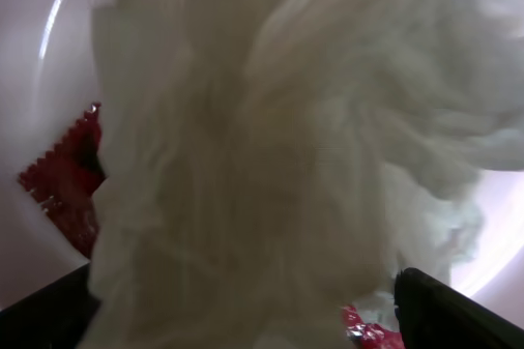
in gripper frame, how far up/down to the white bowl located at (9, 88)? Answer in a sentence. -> For the arm to point straight at the white bowl located at (9, 88), its up/down shift in the gripper frame is 5.2 cm up.
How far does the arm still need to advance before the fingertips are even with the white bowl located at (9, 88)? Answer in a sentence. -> The remaining forward travel before the fingers are even with the white bowl located at (9, 88) is 1.3 cm.
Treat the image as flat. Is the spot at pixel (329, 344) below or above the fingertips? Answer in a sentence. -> The spot at pixel (329, 344) appears below the fingertips in the image.
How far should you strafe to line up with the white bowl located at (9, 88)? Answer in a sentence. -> The left/right gap between the gripper fingers and the white bowl located at (9, 88) measures 6.1 cm left.
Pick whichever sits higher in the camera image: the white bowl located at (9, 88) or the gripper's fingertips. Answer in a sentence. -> The white bowl located at (9, 88) is higher in the camera image.
